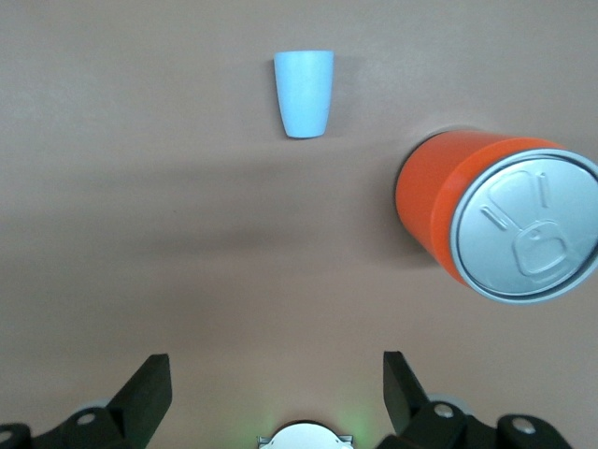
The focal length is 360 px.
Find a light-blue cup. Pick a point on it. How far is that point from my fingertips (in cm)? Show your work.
Where the fingertips would meet: pixel (277, 357), depth ≈ 16.4 cm
Light-blue cup: pixel (304, 72), depth ≈ 44.2 cm
Ahead = object depth - fingertip depth = 44.2 - 16.4 = 27.8 cm
Right of the fingertips ≈ 1.4 cm
Down from the fingertips ≈ -24.8 cm
Straight-line distance = √(ahead² + right² + down²) = √(27.8² + 1.4² + (-24.8)²) = 37.3 cm
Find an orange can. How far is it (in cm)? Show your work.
Position in the image: (501, 206)
Edge pixels: (488, 297), (507, 136)
Span in the image = √((507 - 488)² + (297 - 136)²) = 162 px
Physical span ≈ 17.1 cm
Distance from the camera = focal length × physical span / span in the image = 360 × 17.1 / 162 = 38.0 cm
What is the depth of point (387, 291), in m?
0.61
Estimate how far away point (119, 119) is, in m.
0.53
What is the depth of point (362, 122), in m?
0.53
